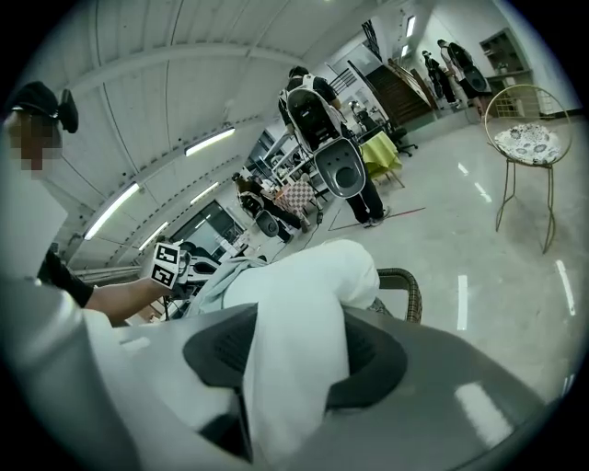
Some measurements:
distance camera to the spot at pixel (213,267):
35.3 cm.
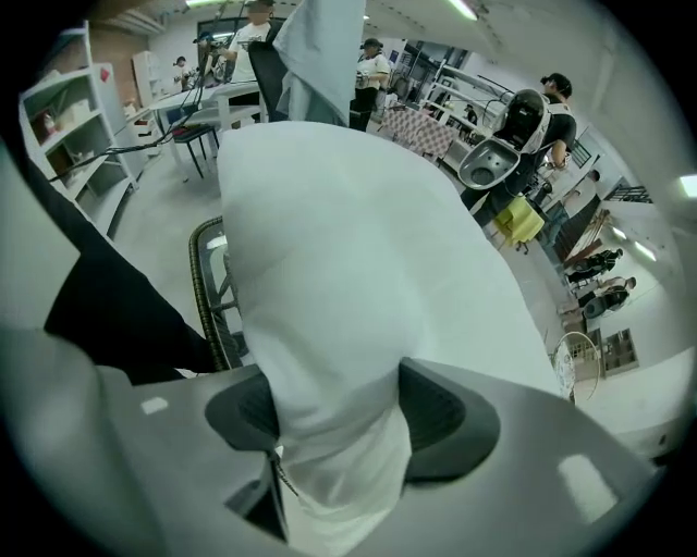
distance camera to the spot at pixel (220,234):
24.3 cm.
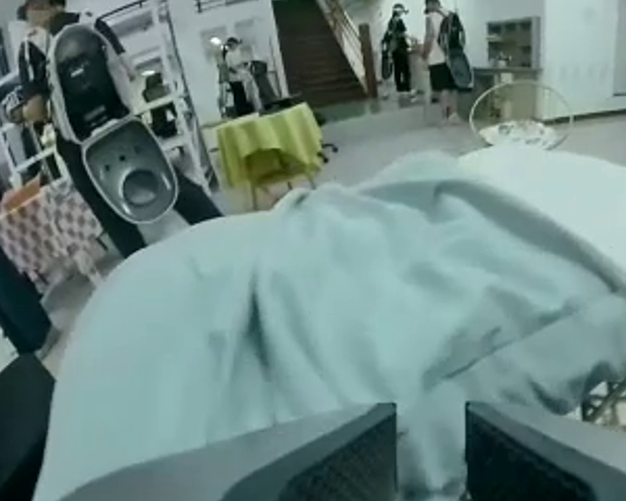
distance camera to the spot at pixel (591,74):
265.7 cm.
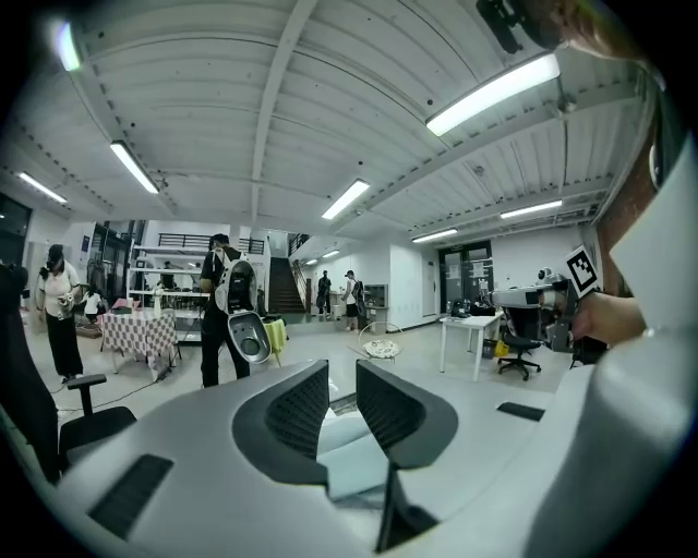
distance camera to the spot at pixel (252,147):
160.5 cm.
